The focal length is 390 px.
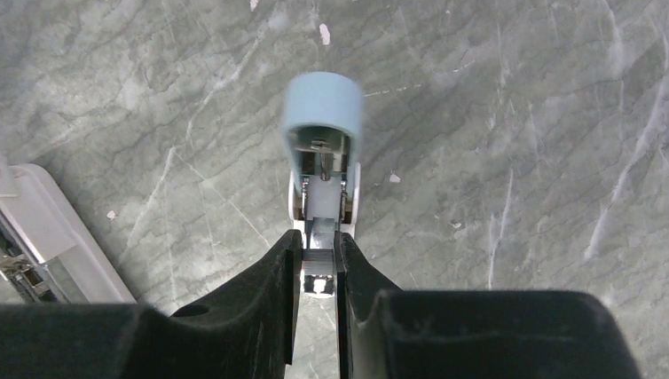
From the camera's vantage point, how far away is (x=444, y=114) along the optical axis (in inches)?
6.50

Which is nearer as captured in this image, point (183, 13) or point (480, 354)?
point (480, 354)

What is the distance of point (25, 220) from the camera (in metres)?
0.16

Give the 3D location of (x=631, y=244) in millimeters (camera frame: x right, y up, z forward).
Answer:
(138, -26, 177)

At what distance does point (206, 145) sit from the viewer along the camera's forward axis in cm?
17.2

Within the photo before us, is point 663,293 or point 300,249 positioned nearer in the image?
point 300,249

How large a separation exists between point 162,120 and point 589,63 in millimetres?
183

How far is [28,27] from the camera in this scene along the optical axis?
6.38 inches

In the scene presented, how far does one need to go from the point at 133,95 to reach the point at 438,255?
15.5 centimetres

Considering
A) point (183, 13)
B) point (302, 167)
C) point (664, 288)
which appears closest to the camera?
point (302, 167)

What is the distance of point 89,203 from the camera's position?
181mm

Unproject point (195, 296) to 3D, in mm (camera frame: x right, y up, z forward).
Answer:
(-70, -53, 191)

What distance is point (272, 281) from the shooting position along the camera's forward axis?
0.312 feet

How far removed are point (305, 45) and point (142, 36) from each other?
0.227ft

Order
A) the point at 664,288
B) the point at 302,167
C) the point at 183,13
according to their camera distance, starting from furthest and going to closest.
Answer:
the point at 664,288, the point at 183,13, the point at 302,167

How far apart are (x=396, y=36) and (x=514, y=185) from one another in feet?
0.27

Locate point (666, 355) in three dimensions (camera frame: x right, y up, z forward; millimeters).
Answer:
(166, -83, 190)

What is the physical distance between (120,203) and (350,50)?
0.417 feet

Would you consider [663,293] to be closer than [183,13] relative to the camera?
No

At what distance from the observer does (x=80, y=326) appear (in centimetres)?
3.3

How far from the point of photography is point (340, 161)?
13.5 cm

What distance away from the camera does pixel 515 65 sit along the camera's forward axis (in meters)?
0.16

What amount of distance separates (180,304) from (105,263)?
41 mm
